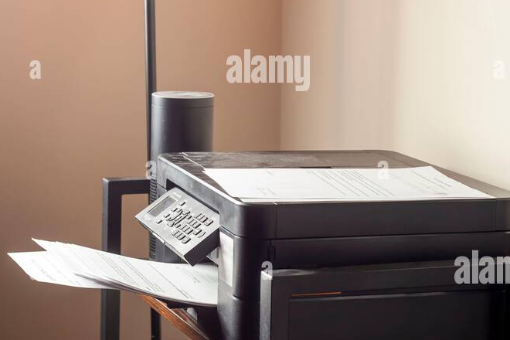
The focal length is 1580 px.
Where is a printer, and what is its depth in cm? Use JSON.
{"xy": [334, 244], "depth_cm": 177.5}
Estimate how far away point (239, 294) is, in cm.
177.0
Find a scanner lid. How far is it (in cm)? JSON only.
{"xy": [334, 211], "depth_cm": 177.4}
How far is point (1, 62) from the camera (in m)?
2.94
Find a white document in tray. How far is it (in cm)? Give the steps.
Location: (343, 184)
Endpoints: (205, 171), (487, 192)
Size in pixels = sqrt((487 - 205)^2 + (192 - 171)^2) = 283 px
Physical size: about 33.7 cm
Distance = focal length * physical size / size in pixels = 1580 * 33.7 / 283 = 188.1 cm
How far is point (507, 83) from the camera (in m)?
1.99
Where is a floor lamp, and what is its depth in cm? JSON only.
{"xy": [164, 110], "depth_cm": 233.9}
